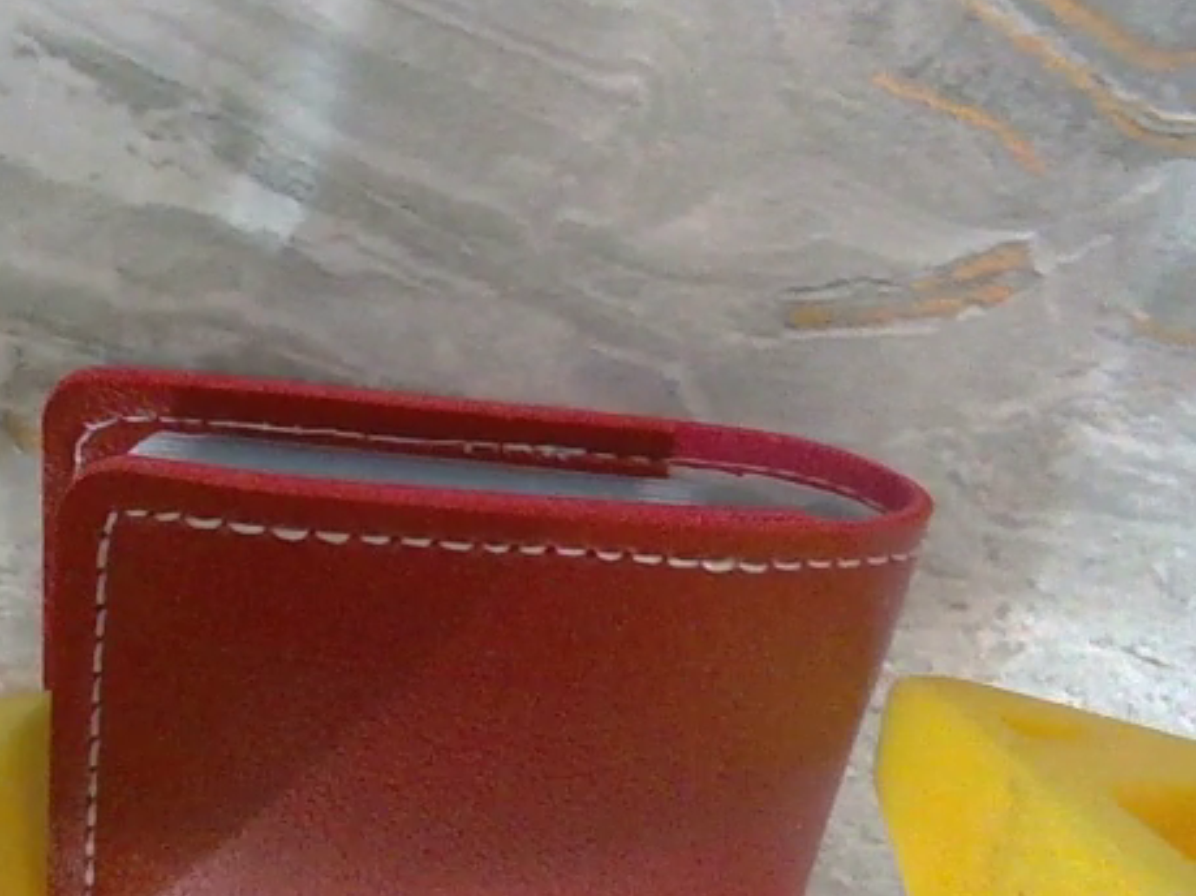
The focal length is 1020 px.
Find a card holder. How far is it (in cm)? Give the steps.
Location: (381, 725)
Endpoints: (48, 672), (874, 672)
Apparent size = 874 - 48 = 826 px
Physical size ≈ 6.8 cm
Depth = focal length · physical size / apparent size = 1020 · 6.8 / 826 = 8.4 cm
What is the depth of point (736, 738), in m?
0.085
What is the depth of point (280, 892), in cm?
8.5
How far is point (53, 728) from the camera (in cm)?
7.9
